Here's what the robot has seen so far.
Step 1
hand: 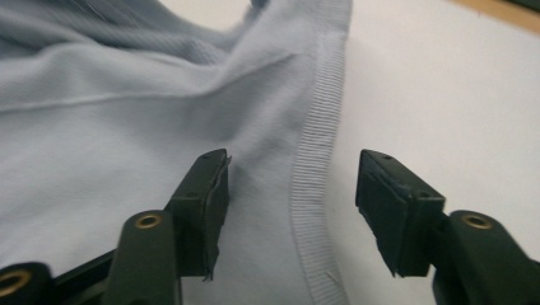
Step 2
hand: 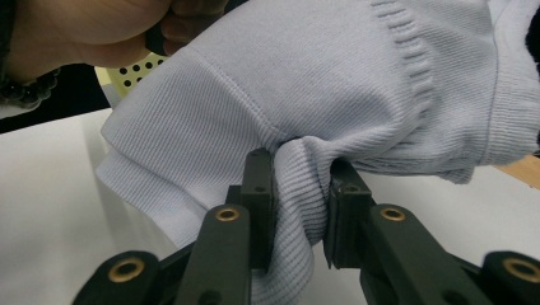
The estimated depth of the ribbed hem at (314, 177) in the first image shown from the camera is 10cm.
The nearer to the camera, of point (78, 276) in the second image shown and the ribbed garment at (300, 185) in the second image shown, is the ribbed garment at (300, 185) in the second image shown.
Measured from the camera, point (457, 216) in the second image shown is 25cm away.
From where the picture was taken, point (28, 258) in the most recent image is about 21cm away.
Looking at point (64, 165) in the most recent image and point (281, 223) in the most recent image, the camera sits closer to point (281, 223) in the most recent image.
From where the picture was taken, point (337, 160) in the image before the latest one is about 14cm away.
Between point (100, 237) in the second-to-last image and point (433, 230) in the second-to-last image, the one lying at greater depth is point (100, 237) in the second-to-last image.
